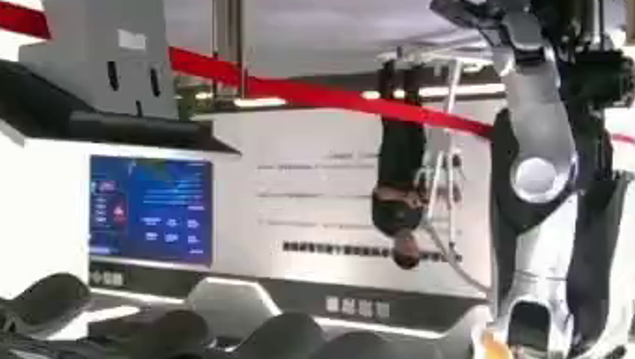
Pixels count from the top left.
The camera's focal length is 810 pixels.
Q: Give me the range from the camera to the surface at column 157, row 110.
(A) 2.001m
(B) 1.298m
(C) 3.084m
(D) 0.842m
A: (B)
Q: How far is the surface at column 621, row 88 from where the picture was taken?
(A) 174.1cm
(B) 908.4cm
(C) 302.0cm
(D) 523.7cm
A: (A)
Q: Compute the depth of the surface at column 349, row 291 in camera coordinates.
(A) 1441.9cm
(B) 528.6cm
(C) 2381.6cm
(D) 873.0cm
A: (D)
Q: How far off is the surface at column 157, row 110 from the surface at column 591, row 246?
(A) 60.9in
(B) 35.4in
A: (B)
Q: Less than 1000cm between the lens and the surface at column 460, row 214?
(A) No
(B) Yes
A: (B)
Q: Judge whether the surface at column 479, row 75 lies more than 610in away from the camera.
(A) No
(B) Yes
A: (A)
